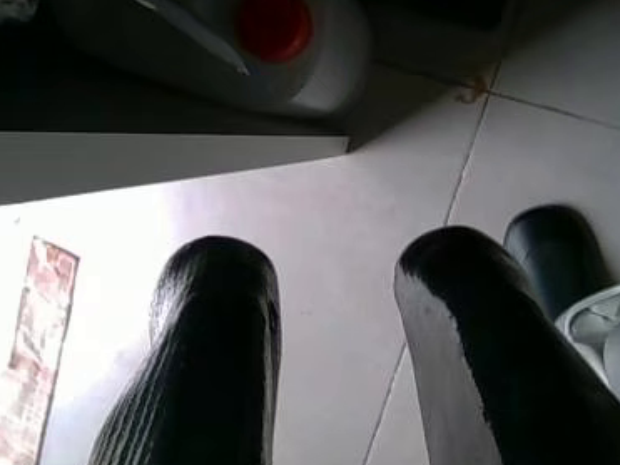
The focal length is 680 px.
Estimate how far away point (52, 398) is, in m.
0.760
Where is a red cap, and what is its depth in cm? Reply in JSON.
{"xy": [274, 22], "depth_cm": 37.8}
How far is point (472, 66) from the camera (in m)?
0.596
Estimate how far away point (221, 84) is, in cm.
39.0
